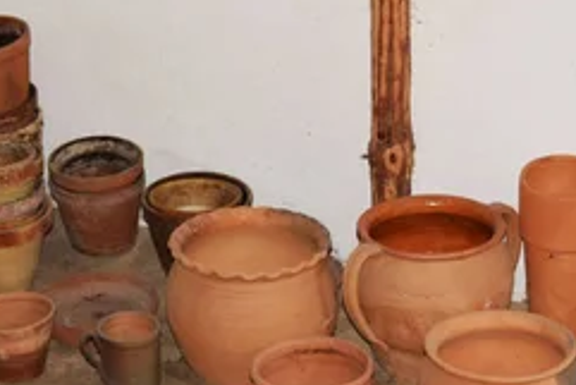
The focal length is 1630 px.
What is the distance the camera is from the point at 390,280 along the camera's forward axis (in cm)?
445

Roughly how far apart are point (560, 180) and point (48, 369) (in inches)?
62.2

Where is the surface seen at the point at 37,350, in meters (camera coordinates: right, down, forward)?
(-0.72, 0.45, 4.65)

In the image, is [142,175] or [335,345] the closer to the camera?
[335,345]

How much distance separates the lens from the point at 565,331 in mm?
4231

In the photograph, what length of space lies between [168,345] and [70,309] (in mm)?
329

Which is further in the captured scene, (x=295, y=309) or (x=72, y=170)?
(x=72, y=170)

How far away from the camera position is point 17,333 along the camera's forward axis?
15.0ft

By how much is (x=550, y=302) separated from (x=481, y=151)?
20.2 inches

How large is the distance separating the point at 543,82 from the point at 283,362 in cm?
111

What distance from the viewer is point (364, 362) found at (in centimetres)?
435

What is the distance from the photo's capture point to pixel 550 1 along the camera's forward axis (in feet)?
15.1

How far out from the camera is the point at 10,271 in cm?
512

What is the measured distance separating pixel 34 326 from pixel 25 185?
654 millimetres

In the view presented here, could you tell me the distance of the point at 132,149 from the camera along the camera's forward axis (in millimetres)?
5274

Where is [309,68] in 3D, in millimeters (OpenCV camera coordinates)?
(66, -382, 5011)

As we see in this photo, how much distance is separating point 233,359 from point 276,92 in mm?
984

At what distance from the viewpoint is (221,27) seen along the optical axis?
16.7 ft

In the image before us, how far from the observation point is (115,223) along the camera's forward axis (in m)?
5.29

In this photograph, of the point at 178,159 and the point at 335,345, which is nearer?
the point at 335,345

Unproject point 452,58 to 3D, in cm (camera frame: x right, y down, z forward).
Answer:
(48, -39, 479)
